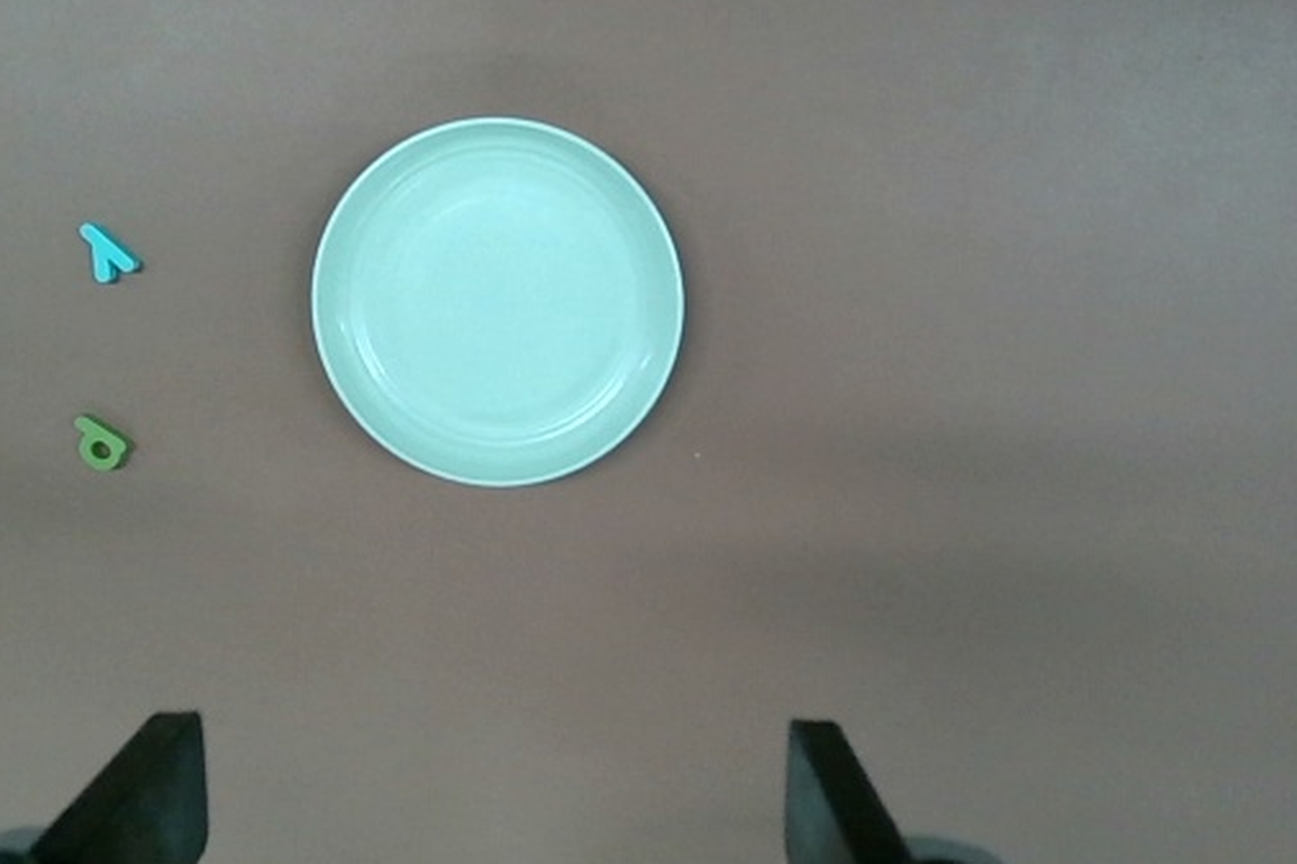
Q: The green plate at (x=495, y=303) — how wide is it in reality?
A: Roughly 7.9 inches.
